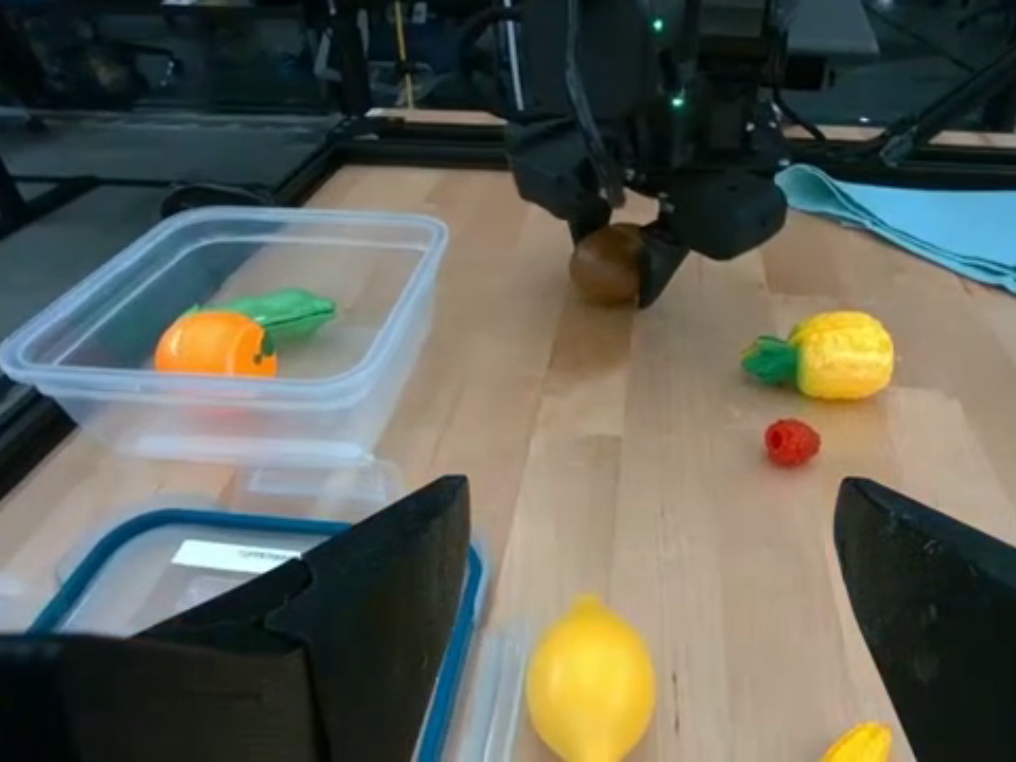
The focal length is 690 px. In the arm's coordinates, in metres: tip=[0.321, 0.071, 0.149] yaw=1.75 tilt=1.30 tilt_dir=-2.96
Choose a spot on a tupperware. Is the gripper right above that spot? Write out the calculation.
Tupperware: pixel (303, 420)
Where the gripper would land: below the picture
Gap right in the picture ≈ -0.141 m
Gap up in the picture ≈ 0.163 m
Picture right, in the arm's axes = (cos(yaw), sin(yaw)) = (cos(1.75), sin(1.75)) = (-0.178, 0.984)
Picture up, in the arm's axes = (-sin(yaw), cos(yaw)) = (-0.984, -0.178)
Move = gap right × picture right + gap up × picture up = -0.141 × (-0.178, 0.984) + 0.163 × (-0.984, -0.178) = (-0.135, -0.168) m
Goal = tip + move = (0.321, 0.071) + (-0.135, -0.168) = (0.186, -0.097) m
Distance to move = √((-0.135)² + (-0.168)²) = 0.216 m
Lined up (within 0.02 m)? 0.216 ≥ 0.02, so no
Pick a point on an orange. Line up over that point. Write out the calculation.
Orange: pixel (214, 341)
Where the gripper would land: below the picture
Gap right in the picture ≈ -0.197 m
Gap up in the picture ≈ 0.206 m
Picture right, in the arm's axes = (cos(yaw), sin(yaw)) = (cos(1.75), sin(1.75)) = (-0.178, 0.984)
Picture up, in the arm's axes = (-sin(yaw), cos(yaw)) = (-0.984, -0.178)
Move = gap right × picture right + gap up × picture up = -0.197 × (-0.178, 0.984) + 0.206 × (-0.984, -0.178) = (-0.168, -0.231) m
Goal = tip + move = (0.321, 0.071) + (-0.168, -0.231) = (0.153, -0.160) m
Distance to move = √((-0.168)² + (-0.231)²) = 0.286 m
Lined up already (within 0.02 m)? 0.286 ≥ 0.02, so no
